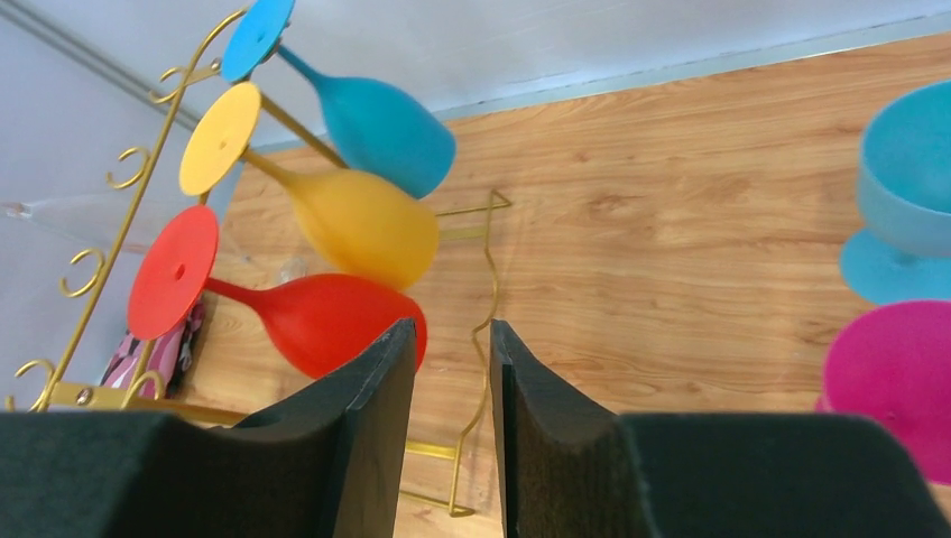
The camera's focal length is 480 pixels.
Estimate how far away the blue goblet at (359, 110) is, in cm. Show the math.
Actual size ≈ 17.7 cm
Endpoints: (239, 26), (447, 172)
Size in pixels = √((447 − 239)² + (172 − 26)²) = 254 px
Depth = focal length × actual size / size in pixels = 480 × 17.7 / 254 = 33.4 cm
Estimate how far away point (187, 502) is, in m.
0.038
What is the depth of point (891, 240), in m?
0.287
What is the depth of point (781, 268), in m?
0.408
